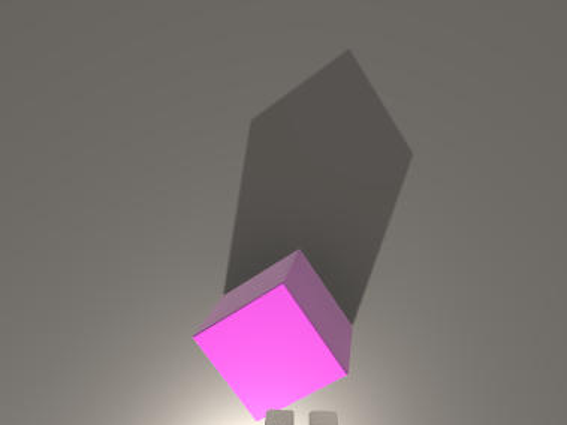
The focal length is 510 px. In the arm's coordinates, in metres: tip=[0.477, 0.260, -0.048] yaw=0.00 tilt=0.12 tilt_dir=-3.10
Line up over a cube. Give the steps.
Cube: pixel (277, 337)
Where the gripper would land: (314, 364)
Error right in the picture ≈ -0.015 m
Error up in the picture ≈ 0.011 m
Picture right, in the arm's axes = (cos(yaw), sin(yaw)) = (cos(0.00), sin(0.00)) = (1.000, 0.000)
Picture up, in the arm's axes = (-sin(yaw), cos(yaw)) = (0.000, 1.000)
Move = error right × picture right + error up × picture up = -0.015 × (1.000, 0.000) + 0.011 × (0.000, 1.000) = (-0.015, 0.011) m
Target = tip + move = (0.477, 0.260) + (-0.015, 0.011) = (0.462, 0.271) m
Length of the move = √((-0.015)² + 0.011²) = 0.019 m
Already lined up (within 0.02 m)? 0.019 < 0.02, so yes
